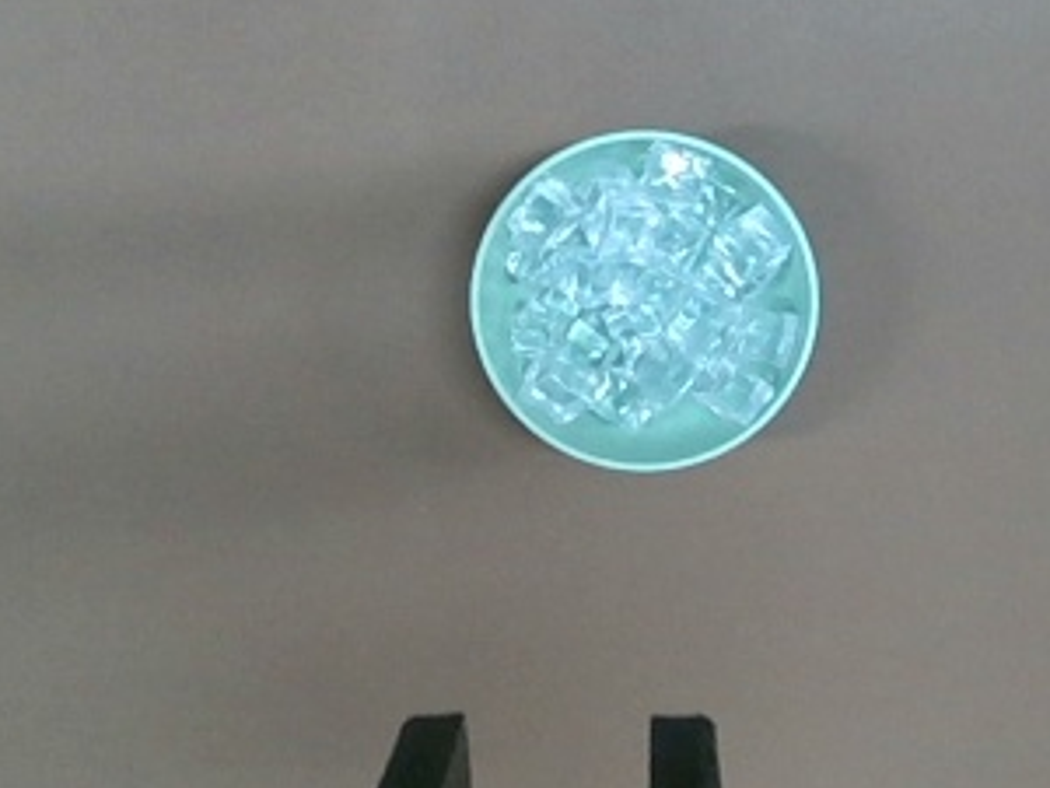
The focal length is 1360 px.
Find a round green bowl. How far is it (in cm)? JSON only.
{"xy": [687, 432], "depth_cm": 54.3}
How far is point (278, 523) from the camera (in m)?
0.600
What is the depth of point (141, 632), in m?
0.612
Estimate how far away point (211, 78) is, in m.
0.561
